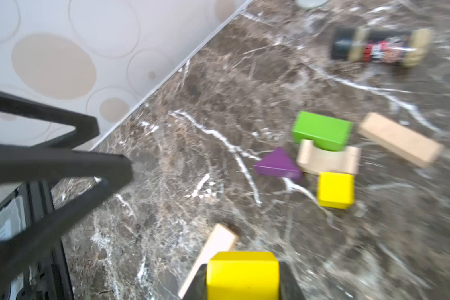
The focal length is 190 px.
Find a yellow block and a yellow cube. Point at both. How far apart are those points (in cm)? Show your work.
Yellow block: pixel (242, 276), depth ≈ 7.6 cm
Yellow cube: pixel (336, 185), depth ≈ 20.4 cm
Difference in the image plane ≈ 10.2 cm
Depth difference = 20.4 − 7.6 = 12.8 cm
Distance = √(difference in the image plane² + depth difference²) = √(10.2² + 12.8²) = 16.4 cm
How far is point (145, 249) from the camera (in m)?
0.27
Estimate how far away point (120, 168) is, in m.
0.11
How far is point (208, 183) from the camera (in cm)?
28.1
